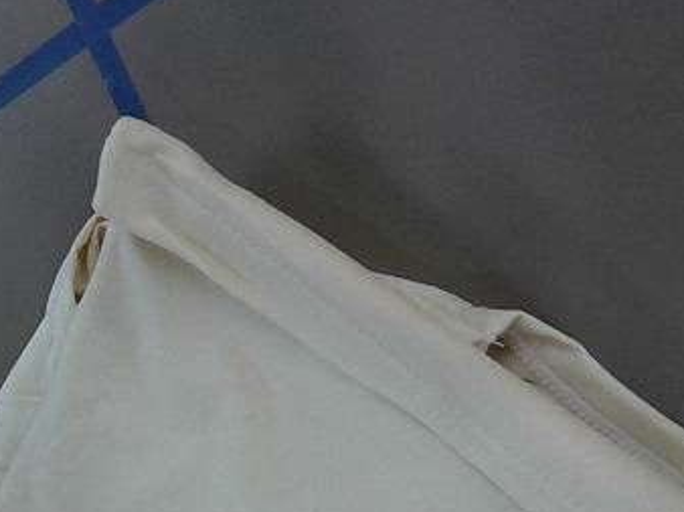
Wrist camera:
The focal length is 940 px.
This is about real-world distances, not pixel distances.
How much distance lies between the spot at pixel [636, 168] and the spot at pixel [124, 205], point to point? 15.1 centimetres
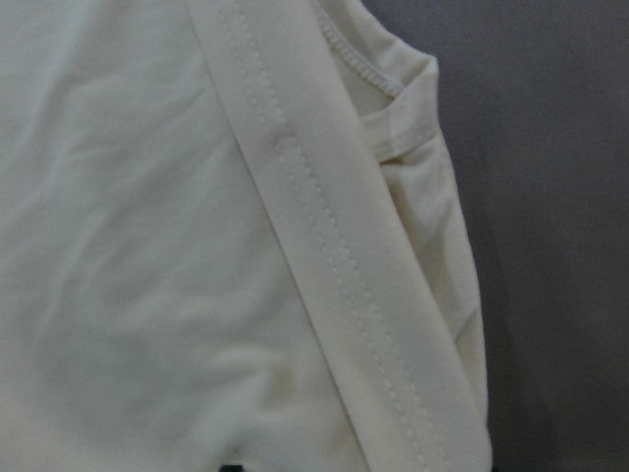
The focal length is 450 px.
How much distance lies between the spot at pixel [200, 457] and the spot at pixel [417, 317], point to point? 8.5 centimetres
